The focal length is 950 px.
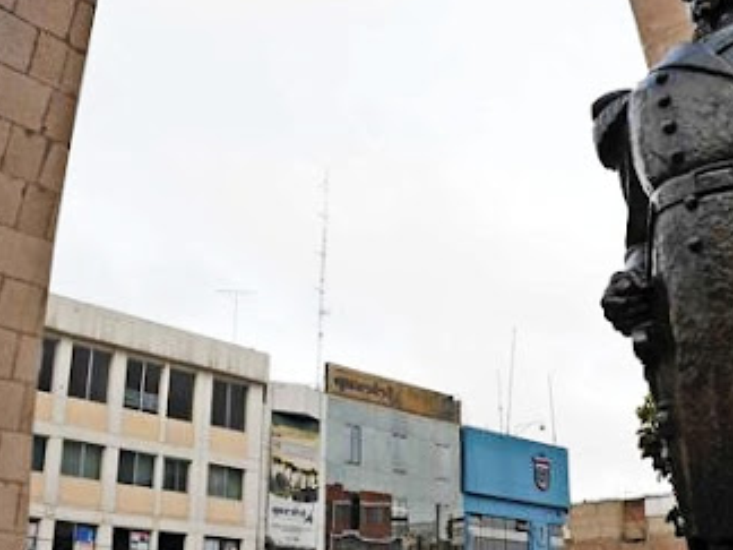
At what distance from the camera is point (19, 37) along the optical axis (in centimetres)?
1006

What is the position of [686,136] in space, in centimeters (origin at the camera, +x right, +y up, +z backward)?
(106, 45, -318)

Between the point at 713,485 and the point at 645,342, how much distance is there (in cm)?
57

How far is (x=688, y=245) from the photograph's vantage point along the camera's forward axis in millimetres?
3037

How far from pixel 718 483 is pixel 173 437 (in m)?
29.6

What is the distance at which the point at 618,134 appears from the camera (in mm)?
3674

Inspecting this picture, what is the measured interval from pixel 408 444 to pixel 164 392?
11.6 metres

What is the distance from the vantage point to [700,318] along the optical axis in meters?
2.95

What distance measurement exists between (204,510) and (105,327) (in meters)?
6.84

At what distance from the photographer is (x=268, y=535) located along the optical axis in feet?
108

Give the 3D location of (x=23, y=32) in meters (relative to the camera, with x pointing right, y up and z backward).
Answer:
(-3.54, 2.48, -10.12)

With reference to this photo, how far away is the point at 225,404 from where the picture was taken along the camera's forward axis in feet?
109

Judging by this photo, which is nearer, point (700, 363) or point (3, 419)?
point (700, 363)

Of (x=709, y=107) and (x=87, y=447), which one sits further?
(x=87, y=447)

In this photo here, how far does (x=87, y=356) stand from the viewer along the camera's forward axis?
2958 cm

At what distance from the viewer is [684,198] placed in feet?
10.2

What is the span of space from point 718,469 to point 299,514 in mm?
32270

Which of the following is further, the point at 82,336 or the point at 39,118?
the point at 82,336

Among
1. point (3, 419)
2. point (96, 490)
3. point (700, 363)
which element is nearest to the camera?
point (700, 363)

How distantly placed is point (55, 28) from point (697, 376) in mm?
9134

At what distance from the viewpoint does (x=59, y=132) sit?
406 inches

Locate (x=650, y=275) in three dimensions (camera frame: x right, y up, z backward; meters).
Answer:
(0.98, 0.00, -3.26)

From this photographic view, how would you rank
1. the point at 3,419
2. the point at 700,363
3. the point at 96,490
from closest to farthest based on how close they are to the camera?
the point at 700,363, the point at 3,419, the point at 96,490
